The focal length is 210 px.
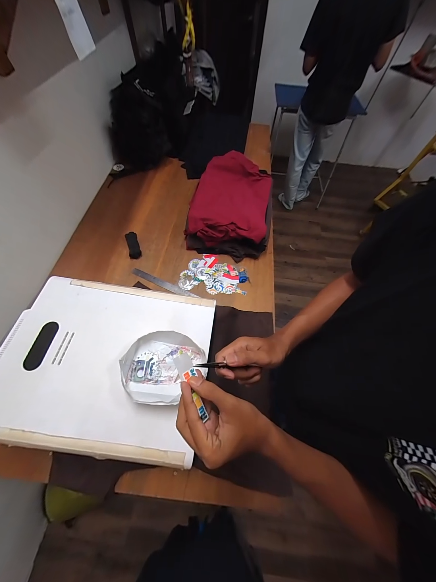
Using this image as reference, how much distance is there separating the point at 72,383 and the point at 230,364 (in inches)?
16.65

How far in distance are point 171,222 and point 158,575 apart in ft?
4.432

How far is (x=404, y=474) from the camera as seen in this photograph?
0.210m

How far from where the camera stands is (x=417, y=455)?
20.4 centimetres

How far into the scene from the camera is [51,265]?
1.037m

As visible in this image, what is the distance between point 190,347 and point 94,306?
294 mm

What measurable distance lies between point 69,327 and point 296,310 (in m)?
1.529

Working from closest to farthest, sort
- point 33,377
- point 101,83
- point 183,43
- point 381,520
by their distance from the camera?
point 381,520 < point 33,377 < point 101,83 < point 183,43

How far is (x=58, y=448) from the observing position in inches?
17.39

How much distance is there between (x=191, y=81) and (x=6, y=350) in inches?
75.75

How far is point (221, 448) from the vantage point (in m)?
0.247

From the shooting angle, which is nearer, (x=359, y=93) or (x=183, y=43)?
(x=183, y=43)

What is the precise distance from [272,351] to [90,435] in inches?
17.24

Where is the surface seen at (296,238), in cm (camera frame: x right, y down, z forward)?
(77.6, -52.5, 205.6)

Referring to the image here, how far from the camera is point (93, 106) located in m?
0.912

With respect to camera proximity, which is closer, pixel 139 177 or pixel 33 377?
pixel 33 377

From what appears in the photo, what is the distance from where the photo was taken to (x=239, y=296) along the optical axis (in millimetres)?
815

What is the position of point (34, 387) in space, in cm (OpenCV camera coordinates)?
(-42.5, 22.5, 48.0)

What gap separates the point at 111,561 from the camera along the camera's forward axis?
1.018m

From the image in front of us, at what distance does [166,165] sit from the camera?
1173mm

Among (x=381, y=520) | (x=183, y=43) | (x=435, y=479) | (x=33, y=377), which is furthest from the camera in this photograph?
(x=183, y=43)

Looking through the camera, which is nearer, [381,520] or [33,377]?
[381,520]

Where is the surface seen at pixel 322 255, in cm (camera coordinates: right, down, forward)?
(100.8, -34.4, 199.4)
